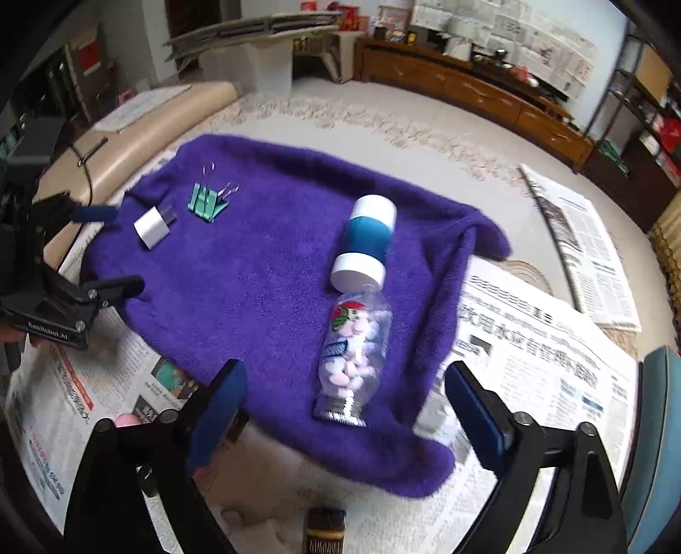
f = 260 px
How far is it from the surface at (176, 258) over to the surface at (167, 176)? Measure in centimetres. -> About 11.9 centimetres apart.
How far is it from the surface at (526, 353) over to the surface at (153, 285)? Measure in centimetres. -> About 32.9 centimetres apart.
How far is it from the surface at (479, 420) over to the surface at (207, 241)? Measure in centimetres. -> About 23.8 centimetres apart.
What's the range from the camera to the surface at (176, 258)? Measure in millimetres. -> About 202 millimetres.
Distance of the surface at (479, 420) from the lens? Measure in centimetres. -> Estimated at 7.5 centimetres.
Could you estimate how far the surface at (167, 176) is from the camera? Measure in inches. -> I'd estimate 9.1 inches.
